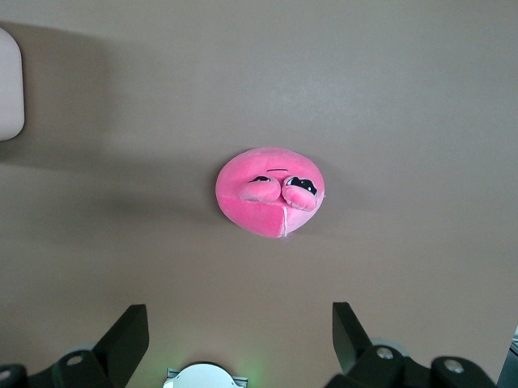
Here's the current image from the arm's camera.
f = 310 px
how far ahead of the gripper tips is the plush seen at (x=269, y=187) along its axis 27.3 centimeters
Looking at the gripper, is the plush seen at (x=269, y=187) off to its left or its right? right
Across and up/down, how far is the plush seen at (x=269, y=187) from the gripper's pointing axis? 2.5 centimeters right and 3.8 centimeters up
